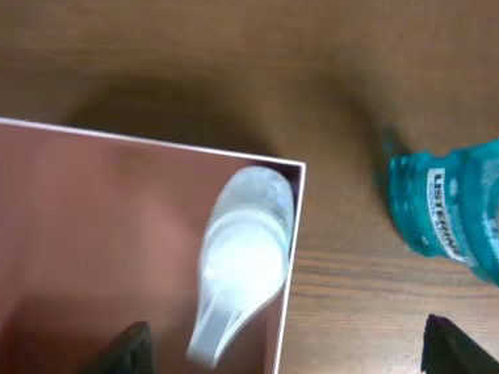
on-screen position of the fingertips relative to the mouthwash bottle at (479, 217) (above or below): Below.
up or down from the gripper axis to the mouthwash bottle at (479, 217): Down.
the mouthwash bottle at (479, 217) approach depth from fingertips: 0.114 m.
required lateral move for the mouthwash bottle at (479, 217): Right.
